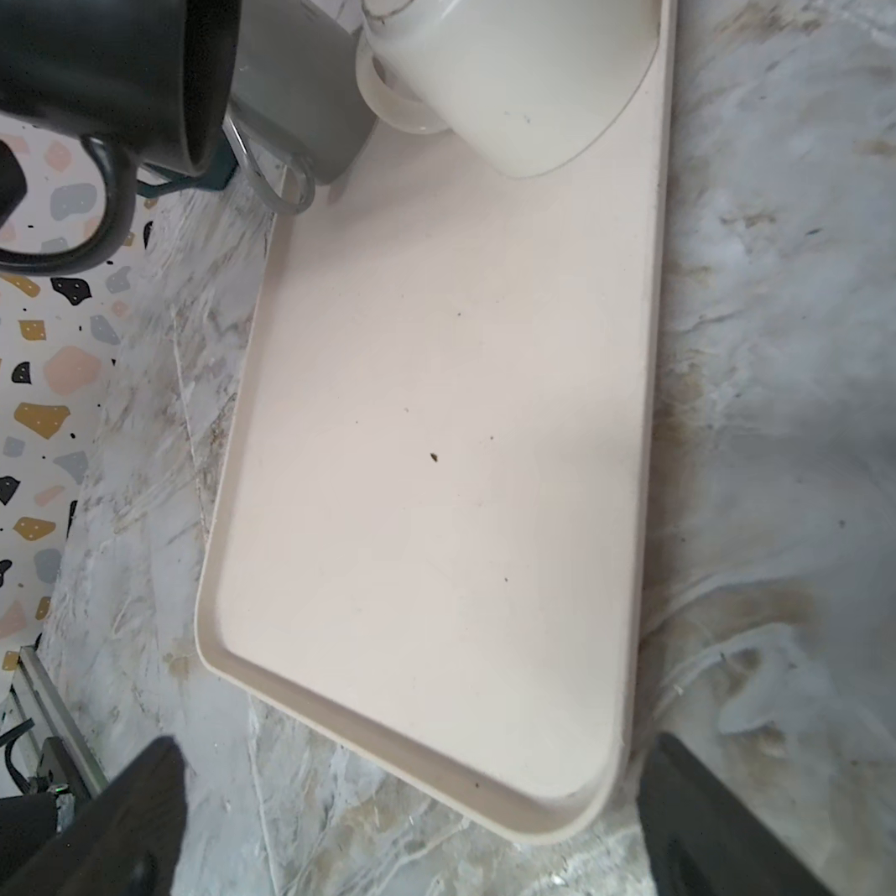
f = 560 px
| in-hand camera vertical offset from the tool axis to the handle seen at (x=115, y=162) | 8.3 centimeters up. |
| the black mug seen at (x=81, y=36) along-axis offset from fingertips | 10.7 centimeters. |
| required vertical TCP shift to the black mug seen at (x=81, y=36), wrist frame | 11.0 centimeters up. |
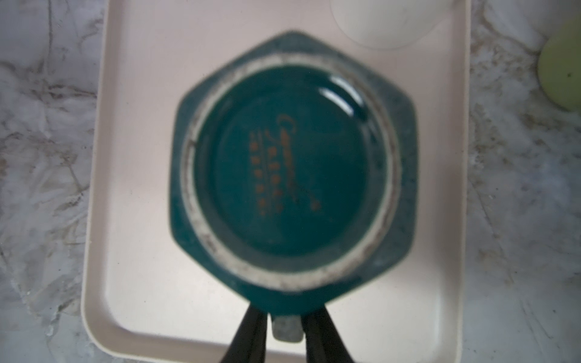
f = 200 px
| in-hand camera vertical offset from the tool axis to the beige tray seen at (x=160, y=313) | 7.2 centimeters down. |
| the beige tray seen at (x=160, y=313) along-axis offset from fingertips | 3.7 centimeters. |
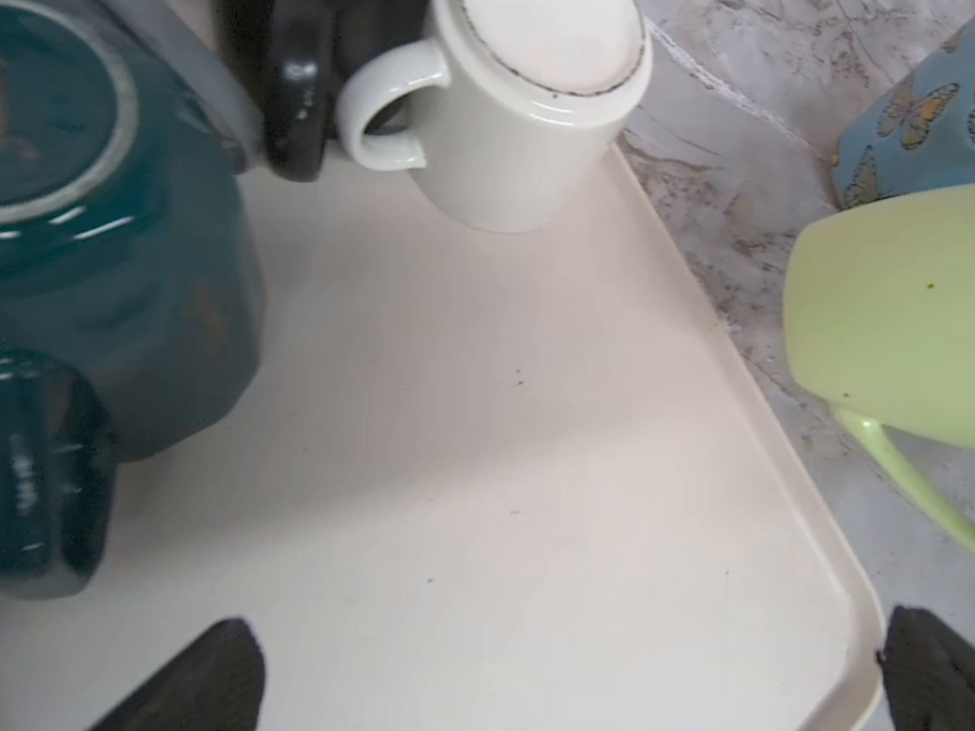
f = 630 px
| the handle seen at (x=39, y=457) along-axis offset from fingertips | 4.1 centimeters. |
